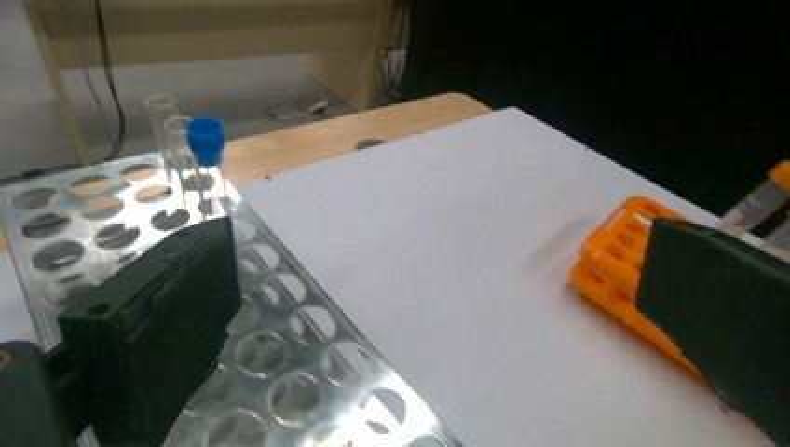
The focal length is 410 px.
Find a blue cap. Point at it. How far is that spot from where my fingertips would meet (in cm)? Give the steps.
Where the fingertips would meet: at (430, 230), depth ≈ 11.2 cm
Blue cap: at (204, 127), depth ≈ 18.2 cm
Ahead = object depth − fingertip depth = 18.2 − 11.2 = 7.0 cm
Right of the fingertips ≈ -9.6 cm
Down from the fingertips ≈ -4.5 cm
Distance = √(ahead² + right² + down²) = √(7.0² + (-9.6)² + (-4.5)²) = 12.7 cm
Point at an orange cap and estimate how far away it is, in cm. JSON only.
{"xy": [779, 172], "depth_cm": 25.8}
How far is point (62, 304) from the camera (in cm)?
16.1
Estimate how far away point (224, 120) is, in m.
1.752
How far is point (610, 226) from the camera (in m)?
0.317
